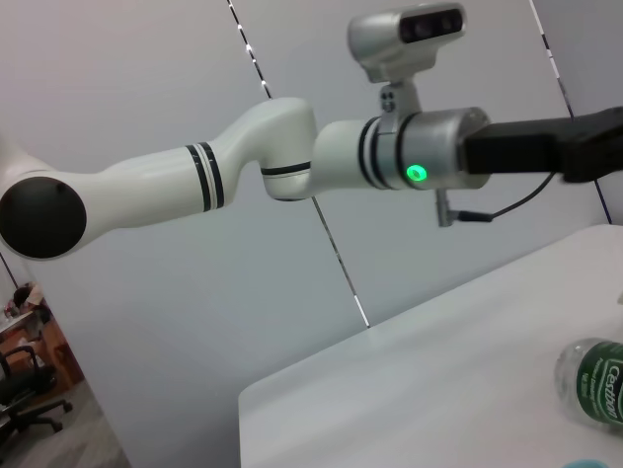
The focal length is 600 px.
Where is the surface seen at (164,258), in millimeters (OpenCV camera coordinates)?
(-209, 34, 853)

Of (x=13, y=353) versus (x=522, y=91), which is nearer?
(x=522, y=91)

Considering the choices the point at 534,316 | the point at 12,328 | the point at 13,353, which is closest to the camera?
the point at 534,316

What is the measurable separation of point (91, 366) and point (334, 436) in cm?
42.0

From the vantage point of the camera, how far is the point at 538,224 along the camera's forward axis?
0.908 meters

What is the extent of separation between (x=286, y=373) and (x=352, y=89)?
0.414 metres

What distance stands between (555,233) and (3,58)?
0.815m

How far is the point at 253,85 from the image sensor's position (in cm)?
83.7

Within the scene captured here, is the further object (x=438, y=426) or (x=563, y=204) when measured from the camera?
(x=563, y=204)

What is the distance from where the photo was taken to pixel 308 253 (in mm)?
879

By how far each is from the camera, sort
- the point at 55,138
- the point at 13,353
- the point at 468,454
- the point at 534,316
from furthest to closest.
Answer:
the point at 13,353, the point at 55,138, the point at 534,316, the point at 468,454

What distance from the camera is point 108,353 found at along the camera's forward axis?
2.814ft

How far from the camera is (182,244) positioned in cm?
85.5

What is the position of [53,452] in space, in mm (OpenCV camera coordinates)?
(-1393, 1184, 3280)

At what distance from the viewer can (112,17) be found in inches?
31.75

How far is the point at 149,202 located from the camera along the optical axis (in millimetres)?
470

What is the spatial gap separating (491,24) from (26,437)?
12.762ft

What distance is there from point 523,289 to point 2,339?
16.376ft

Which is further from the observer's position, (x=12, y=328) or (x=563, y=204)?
(x=12, y=328)

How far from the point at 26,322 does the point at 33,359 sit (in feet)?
3.613

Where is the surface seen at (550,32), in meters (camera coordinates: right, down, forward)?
(0.339, -0.287, 0.853)

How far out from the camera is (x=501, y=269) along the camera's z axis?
0.893m

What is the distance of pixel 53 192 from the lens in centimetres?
43.0
